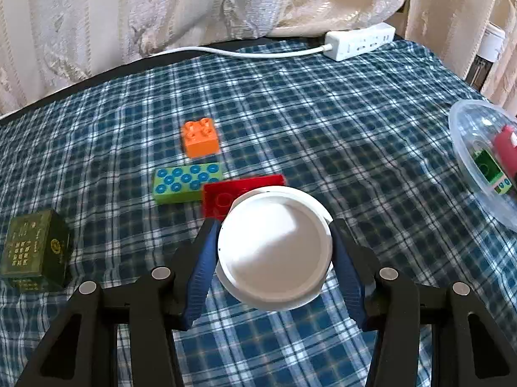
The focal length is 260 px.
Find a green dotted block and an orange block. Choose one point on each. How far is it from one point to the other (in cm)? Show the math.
Green dotted block: pixel (175, 185), depth ≈ 20.2 cm
Orange block: pixel (199, 135), depth ≈ 23.7 cm
Gap across the image ≈ 4.5 cm
Depth gap = 23.7 - 20.2 = 3.5 cm
Distance = √(gap across the image² + depth gap²) = √(4.5² + 3.5²) = 5.7 cm
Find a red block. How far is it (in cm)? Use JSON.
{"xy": [220, 196], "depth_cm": 18.9}
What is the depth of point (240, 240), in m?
0.11
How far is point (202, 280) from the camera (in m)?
0.08
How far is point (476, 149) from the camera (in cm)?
25.9
